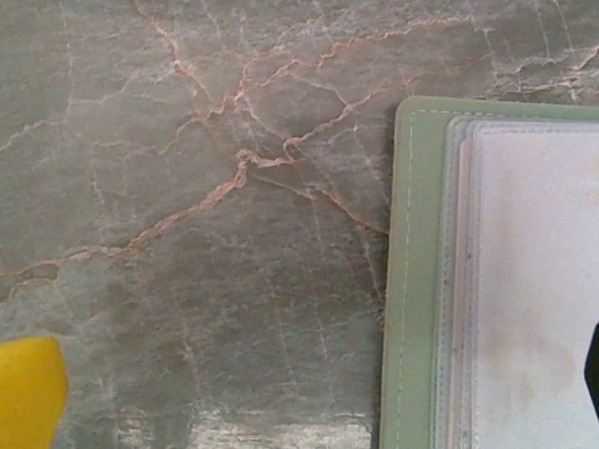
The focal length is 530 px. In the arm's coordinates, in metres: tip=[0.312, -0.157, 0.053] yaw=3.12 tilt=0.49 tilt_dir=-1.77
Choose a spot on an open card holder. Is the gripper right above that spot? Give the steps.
Open card holder: pixel (412, 273)
Going straight down, the gripper lands at: (311, 293)
Gap right in the picture ≈ 0.027 m
Gap up in the picture ≈ 0.005 m
Picture right, in the arm's axes = (cos(yaw), sin(yaw)) = (cos(3.12), sin(3.12)) = (-1.000, 0.022)
Picture up, in the arm's axes = (-sin(yaw), cos(yaw)) = (-0.022, -1.000)
Move = gap right * picture right + gap up * picture up = 0.027 * (-1.000, 0.022) + 0.005 * (-0.022, -1.000) = (-0.027, -0.004) m
Goal = tip + move = (0.312, -0.157) + (-0.027, -0.004) = (0.285, -0.161) m
Length of the move = sqrt((-0.027)^2 + (-0.004)^2) = 0.027 m
Lined up (within 0.02 m)? 0.027 >= 0.02, so no
